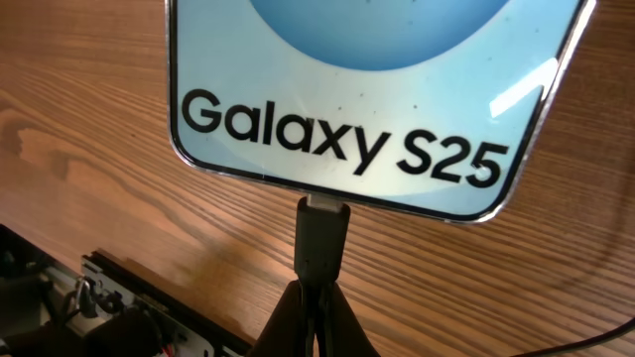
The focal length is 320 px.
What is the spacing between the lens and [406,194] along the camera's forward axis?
0.223 ft

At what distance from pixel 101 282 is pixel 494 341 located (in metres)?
0.44

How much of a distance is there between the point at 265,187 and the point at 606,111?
25.5 centimetres

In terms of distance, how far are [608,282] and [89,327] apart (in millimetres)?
527

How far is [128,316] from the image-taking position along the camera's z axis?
1.185ft

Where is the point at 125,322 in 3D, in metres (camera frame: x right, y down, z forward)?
(-0.208, 0.160, 0.351)

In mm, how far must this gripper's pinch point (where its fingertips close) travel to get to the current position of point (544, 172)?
193

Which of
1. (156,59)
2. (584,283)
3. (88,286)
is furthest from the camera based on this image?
(88,286)

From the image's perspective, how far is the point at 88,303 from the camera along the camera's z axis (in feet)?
1.35

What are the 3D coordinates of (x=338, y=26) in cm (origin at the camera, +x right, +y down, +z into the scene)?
(0.5, -2.8, 6.0)

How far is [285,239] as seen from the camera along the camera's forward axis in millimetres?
309

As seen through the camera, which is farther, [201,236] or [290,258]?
[201,236]

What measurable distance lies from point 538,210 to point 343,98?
21.2 cm

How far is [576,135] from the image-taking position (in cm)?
19.9

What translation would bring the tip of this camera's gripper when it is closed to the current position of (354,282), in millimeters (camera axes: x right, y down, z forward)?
(36, 57, 188)

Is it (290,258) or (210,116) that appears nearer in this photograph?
(210,116)

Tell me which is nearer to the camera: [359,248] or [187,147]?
[187,147]

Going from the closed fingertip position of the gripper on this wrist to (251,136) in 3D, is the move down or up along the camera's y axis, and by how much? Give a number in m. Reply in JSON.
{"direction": "up", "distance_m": 0.044}

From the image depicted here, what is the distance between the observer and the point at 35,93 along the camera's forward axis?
1.481 feet

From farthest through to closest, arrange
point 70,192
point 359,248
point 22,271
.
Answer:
point 22,271 → point 70,192 → point 359,248

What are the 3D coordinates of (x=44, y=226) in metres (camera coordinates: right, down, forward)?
(-0.427, 0.077, 0.504)

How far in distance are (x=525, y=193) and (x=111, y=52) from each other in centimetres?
43.6

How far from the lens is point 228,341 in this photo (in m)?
0.35

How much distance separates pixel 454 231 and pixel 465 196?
192mm

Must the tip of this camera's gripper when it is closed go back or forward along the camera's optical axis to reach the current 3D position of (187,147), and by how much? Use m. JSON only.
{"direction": "back", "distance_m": 0.022}

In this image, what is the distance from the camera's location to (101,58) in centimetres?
37.8

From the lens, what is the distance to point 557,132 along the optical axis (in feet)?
0.67
